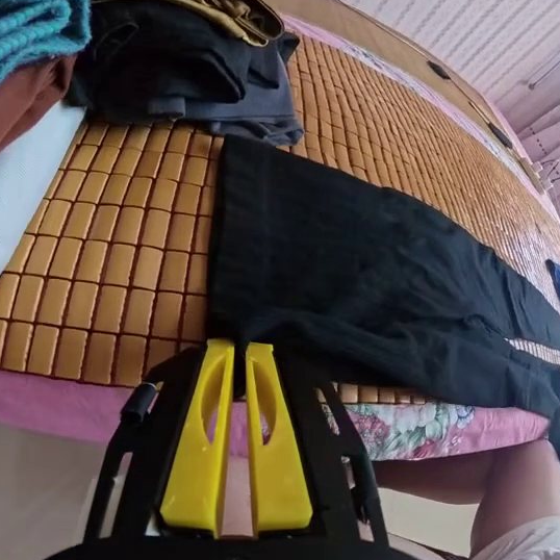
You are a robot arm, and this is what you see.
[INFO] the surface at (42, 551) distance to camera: 38.5 cm.
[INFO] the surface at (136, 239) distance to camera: 26.2 cm.
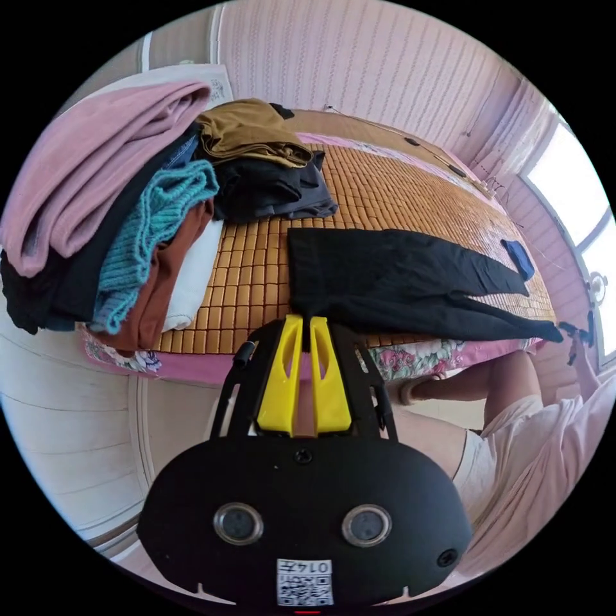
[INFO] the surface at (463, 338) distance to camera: 32.9 cm.
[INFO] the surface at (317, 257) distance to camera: 35.9 cm.
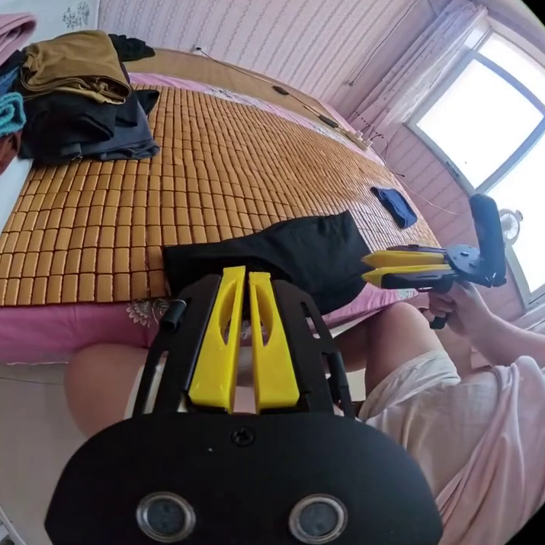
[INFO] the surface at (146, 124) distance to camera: 38.0 cm.
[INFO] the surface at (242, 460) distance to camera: 4.1 cm.
